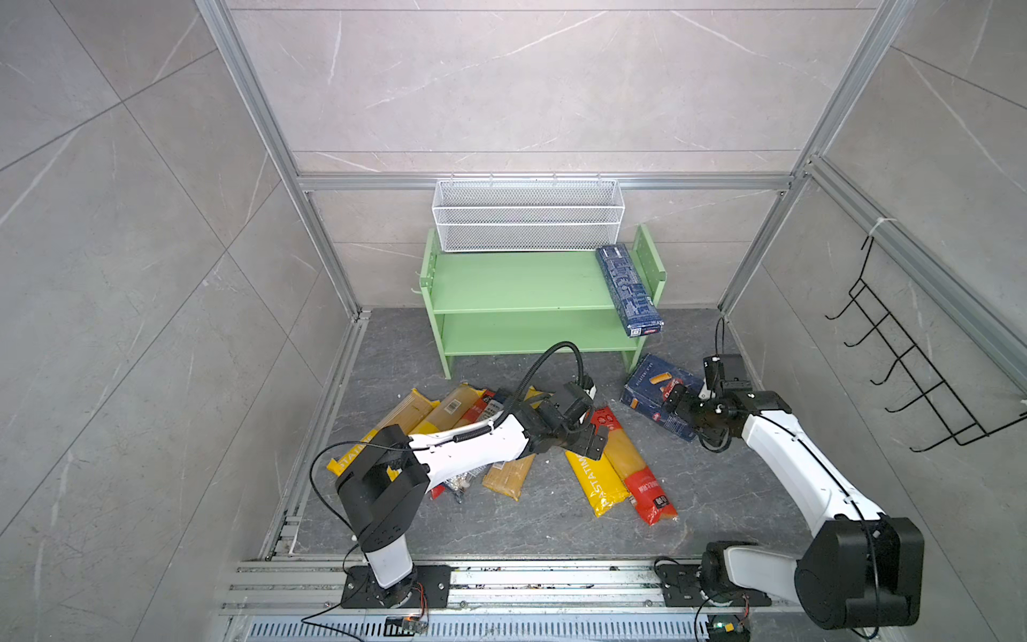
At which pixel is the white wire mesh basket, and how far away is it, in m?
(523, 220), 1.019 m
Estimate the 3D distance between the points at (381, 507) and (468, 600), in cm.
42.8
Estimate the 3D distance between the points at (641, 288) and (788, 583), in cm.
54.5
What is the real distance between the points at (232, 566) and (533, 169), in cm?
104.6
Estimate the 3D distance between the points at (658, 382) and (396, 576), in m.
0.710
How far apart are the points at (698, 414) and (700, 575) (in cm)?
31.0
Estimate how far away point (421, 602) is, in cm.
72.8
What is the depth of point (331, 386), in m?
1.105
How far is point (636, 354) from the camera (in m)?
0.998
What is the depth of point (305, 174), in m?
0.929
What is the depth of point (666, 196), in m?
0.987
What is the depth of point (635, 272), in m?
0.873
